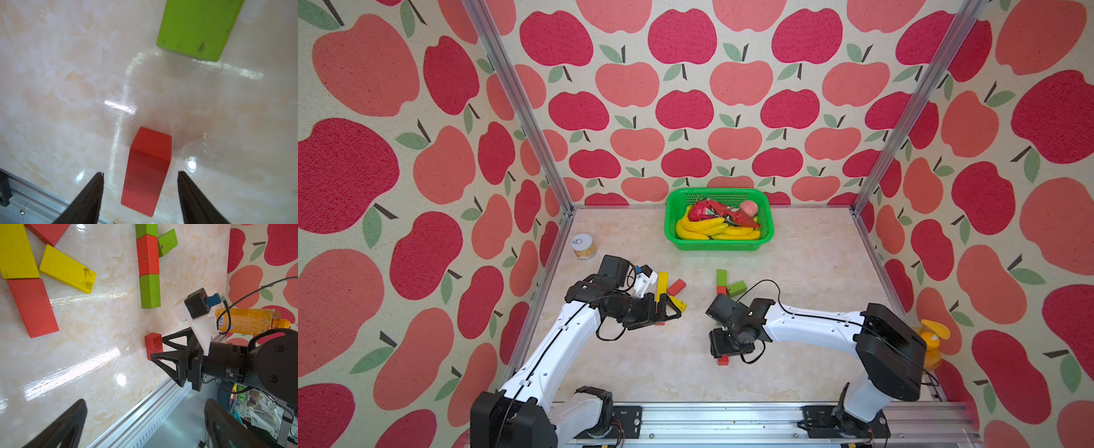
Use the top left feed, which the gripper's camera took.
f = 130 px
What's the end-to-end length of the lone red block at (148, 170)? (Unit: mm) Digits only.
67
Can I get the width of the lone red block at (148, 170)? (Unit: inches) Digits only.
1.2
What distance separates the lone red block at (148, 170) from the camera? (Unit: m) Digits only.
0.092
